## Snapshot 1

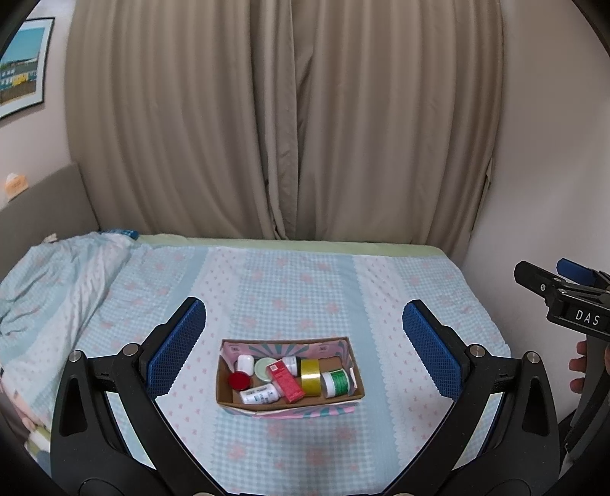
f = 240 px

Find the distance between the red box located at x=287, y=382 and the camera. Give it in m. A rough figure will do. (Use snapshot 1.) 0.46 meters
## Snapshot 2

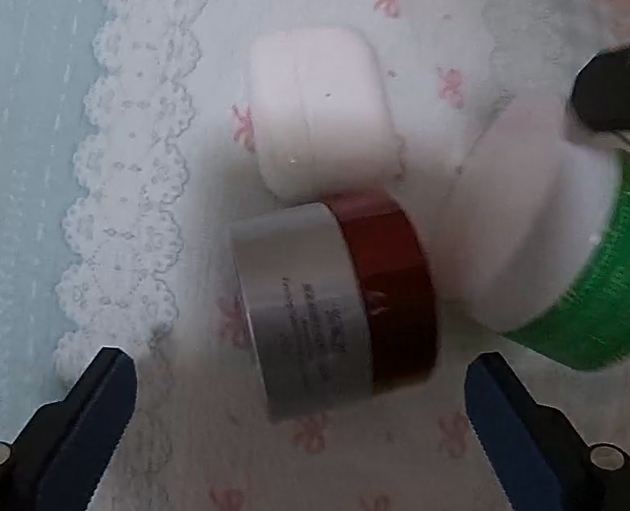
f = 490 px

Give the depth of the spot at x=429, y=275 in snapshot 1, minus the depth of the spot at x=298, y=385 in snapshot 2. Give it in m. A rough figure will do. 0.79 meters
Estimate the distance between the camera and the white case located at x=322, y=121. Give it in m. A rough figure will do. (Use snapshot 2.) 0.16 meters
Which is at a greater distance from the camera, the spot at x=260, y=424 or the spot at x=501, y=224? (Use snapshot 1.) The spot at x=501, y=224
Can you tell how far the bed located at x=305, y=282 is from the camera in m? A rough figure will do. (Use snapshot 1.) 0.84 meters
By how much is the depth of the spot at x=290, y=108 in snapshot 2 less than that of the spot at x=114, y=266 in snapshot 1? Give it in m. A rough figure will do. 0.58 meters
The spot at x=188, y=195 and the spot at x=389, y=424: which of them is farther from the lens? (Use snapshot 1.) The spot at x=188, y=195
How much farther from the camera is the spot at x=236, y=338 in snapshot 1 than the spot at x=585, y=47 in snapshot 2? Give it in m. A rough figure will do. 0.43 meters
